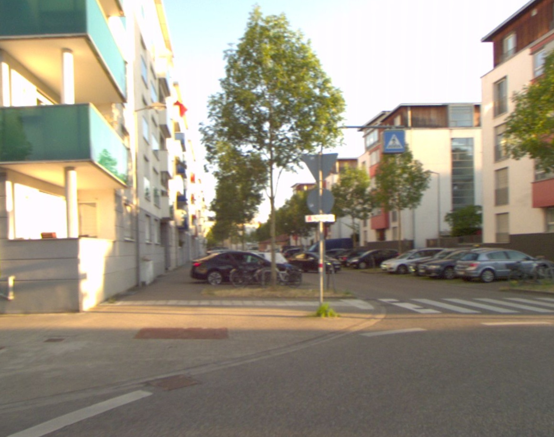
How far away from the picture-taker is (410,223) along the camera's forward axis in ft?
141

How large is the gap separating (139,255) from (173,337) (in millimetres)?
9565

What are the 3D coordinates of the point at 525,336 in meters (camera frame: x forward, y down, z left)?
(8.90, 2.34, -4.76)

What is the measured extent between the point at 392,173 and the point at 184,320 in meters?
23.5

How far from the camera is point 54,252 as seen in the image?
9602mm

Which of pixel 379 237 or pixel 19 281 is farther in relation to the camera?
pixel 379 237

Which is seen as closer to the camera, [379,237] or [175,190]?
[175,190]

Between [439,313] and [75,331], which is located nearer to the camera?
[75,331]

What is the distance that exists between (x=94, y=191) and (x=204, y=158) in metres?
3.86

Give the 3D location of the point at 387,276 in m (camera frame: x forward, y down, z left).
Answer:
(27.23, 3.59, -6.46)

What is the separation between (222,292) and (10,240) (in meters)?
6.98

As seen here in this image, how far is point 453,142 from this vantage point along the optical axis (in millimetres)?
44470

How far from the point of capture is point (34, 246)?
9567 millimetres

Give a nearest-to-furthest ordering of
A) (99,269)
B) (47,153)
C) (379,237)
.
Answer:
1. (47,153)
2. (99,269)
3. (379,237)

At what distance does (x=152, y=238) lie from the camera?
21700 mm

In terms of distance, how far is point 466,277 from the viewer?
20.3 m

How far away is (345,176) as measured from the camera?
4022 cm

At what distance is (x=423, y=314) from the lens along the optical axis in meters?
11.7

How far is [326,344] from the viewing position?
801 cm

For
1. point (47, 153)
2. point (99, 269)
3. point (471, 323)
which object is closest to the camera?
point (47, 153)

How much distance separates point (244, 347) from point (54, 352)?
10.6 ft

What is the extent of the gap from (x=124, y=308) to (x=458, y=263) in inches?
620

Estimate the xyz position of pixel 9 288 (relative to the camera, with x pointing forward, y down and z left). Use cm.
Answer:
(943, 162, 630)
